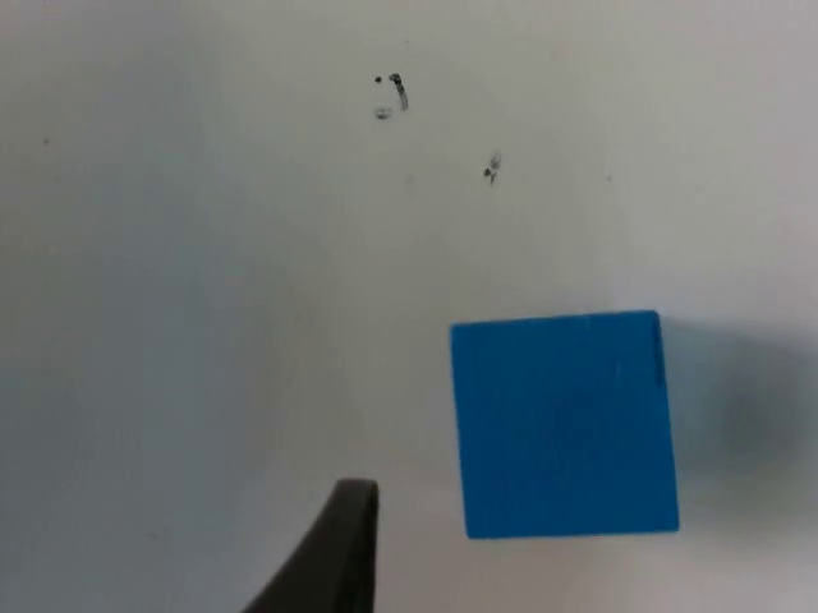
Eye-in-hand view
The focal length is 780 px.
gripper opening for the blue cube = 5 centimeters
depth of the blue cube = 18 centimeters
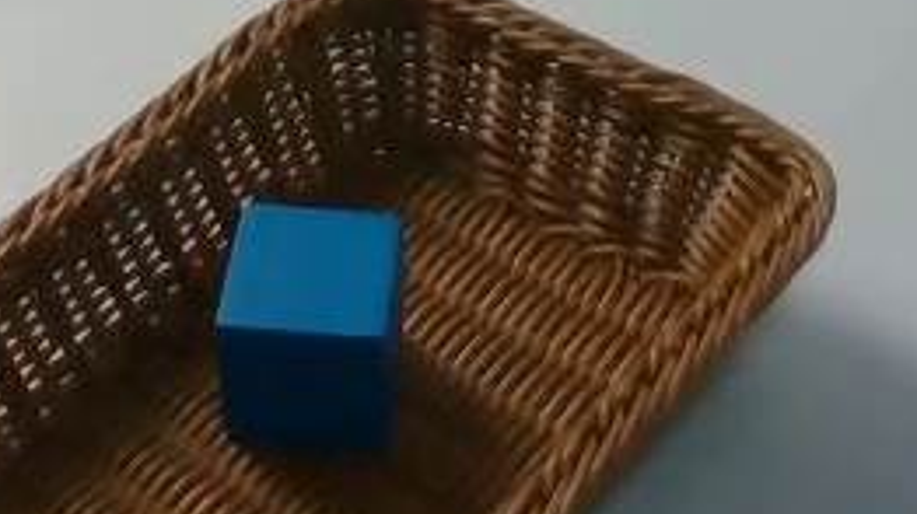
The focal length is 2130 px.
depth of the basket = 64 centimeters
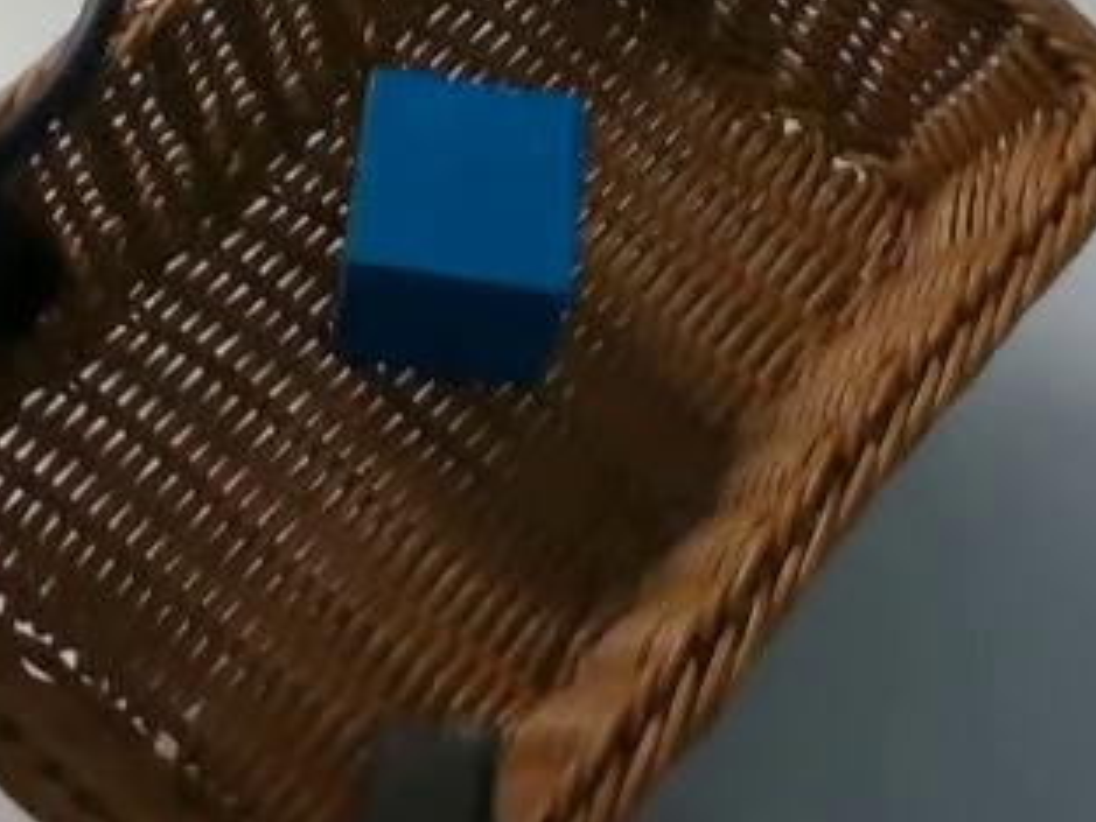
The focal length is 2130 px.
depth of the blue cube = 49 centimeters
